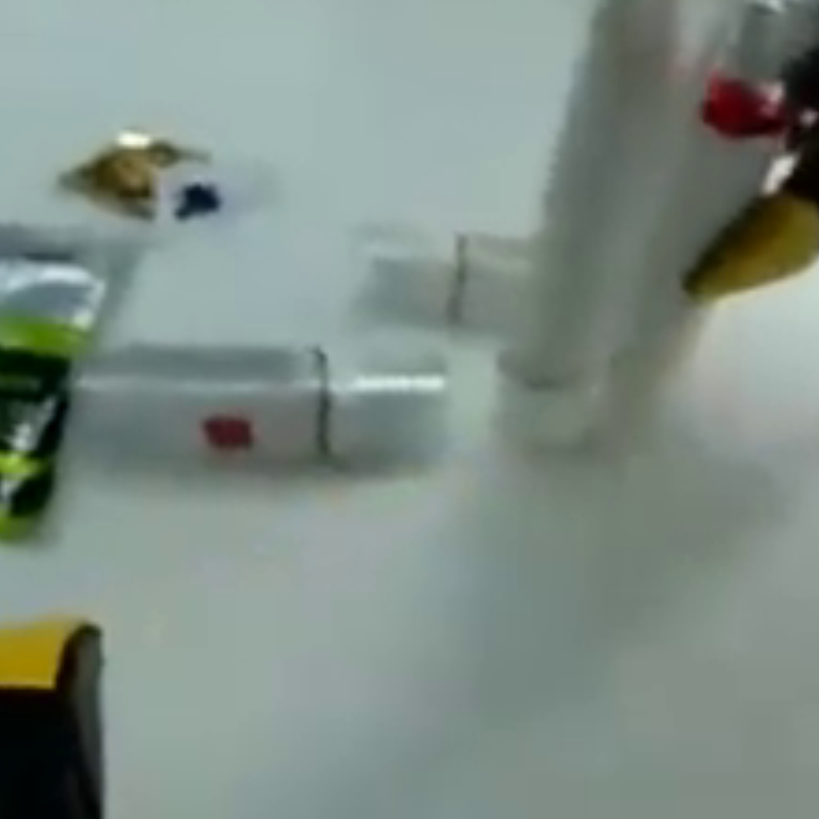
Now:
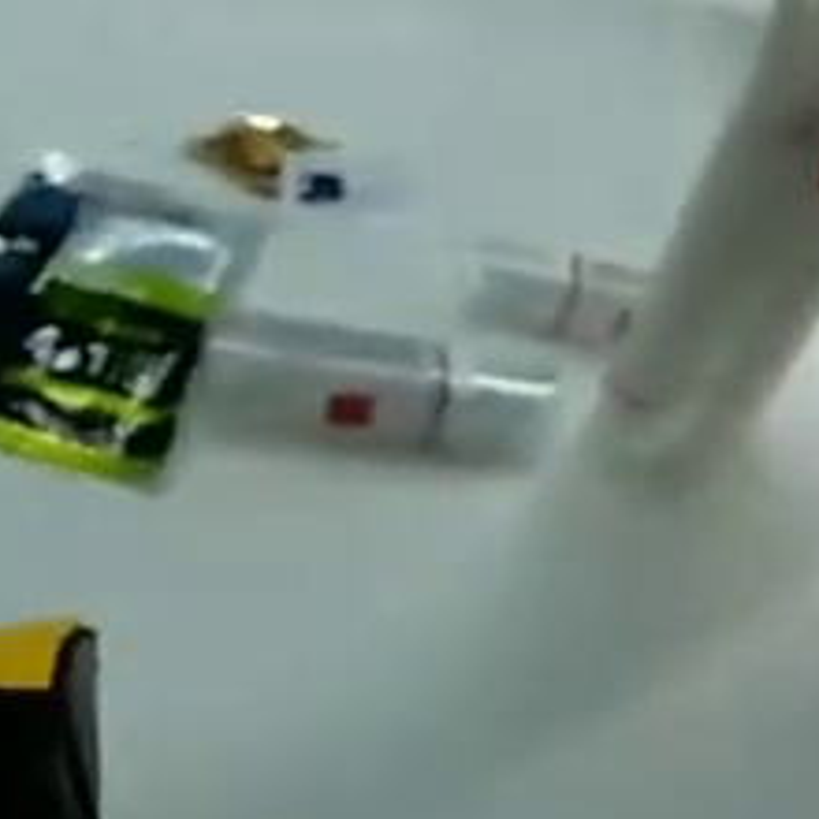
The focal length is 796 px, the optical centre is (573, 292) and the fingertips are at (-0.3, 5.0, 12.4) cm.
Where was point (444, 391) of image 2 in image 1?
[325, 399]
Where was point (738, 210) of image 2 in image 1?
[607, 155]
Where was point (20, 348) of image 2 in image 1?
out of view
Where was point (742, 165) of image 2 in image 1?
[602, 106]
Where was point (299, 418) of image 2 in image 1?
[180, 450]
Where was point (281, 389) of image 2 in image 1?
[156, 421]
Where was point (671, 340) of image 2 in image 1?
[562, 307]
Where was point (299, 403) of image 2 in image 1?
[177, 434]
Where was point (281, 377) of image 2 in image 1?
[154, 410]
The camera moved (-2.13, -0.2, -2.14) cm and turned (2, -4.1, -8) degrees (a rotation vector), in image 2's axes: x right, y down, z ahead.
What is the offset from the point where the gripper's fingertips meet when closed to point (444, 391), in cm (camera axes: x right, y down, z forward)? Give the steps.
Same point in image 1: (325, 399)
Lens distortion: too large to triangulate
Depth: about 26.1 cm
Right of the camera = (x - centre x) * depth / focal length = (444 - 573) * 26.1 / 796 = -4.2 cm
Down from the camera = (y - centre y) * depth / focal length = (391 - 292) * 26.1 / 796 = 3.2 cm
Offset = (right, down, depth) - fingertips = (-4.2, 3.2, 26.1) - (-0.3, 5.0, 12.4) = (-3.9, -1.8, 13.7) cm
Between the fingers? no
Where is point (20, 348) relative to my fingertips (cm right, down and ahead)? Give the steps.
Same point in image 1: out of view, so can't triangulate
Depth: about 22.9 cm
Right of the camera: about -19.4 cm
Down from the camera: about 2.0 cm
Offset = (right, down, depth) - fingertips = (-19.4, 2.0, 22.9) - (-0.3, 5.0, 12.4) = (-19.1, -3.0, 10.5) cm
Between the fingers? no
